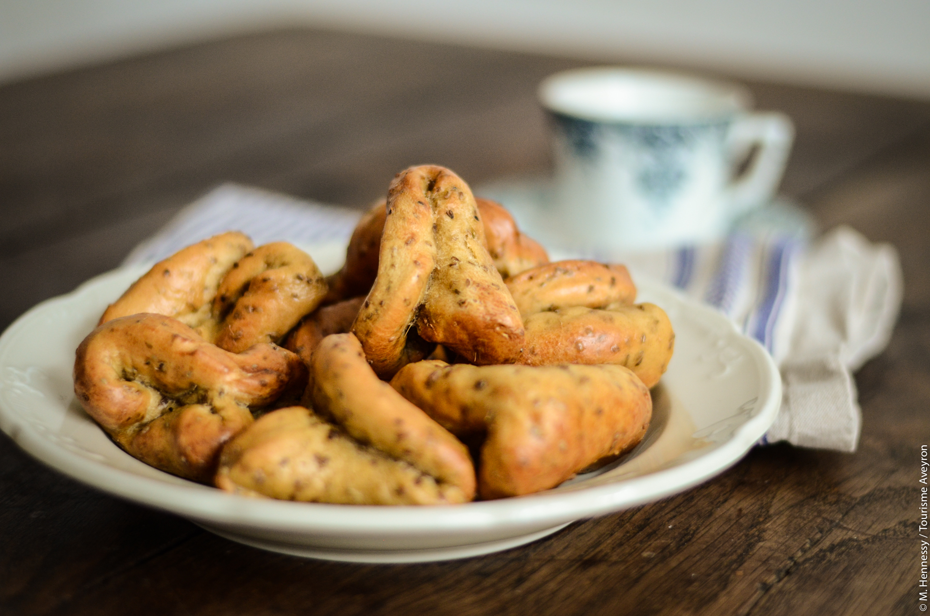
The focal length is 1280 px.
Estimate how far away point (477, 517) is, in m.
0.302
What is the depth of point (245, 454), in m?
0.318
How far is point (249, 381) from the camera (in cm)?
34.2
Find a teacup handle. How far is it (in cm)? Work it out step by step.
Position in the image: (763, 159)
Edges: (745, 211), (770, 112)
Apparent span = √((770 − 745)² + (211 − 112)²) = 102 px
Actual span ≈ 4.5 cm
Distance = focal length × actual span ÷ apparent span = 1280 × 4.5 ÷ 102 = 56.5 cm
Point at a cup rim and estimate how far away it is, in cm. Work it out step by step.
Position in the image: (696, 82)
Edges: (536, 89), (752, 101)
Apparent span = √((752 − 536)² + (101 − 89)²) = 216 px
Actual span ≈ 9.8 cm
Distance = focal length × actual span ÷ apparent span = 1280 × 9.8 ÷ 216 = 58.1 cm
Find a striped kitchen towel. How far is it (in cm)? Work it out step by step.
Position in the image: (728, 274)
Edges: (187, 207), (890, 335)
Apparent span = √((890 − 187)² + (335 − 207)²) = 715 px
Actual span ≈ 26.7 cm
Distance = focal length × actual span ÷ apparent span = 1280 × 26.7 ÷ 715 = 47.8 cm
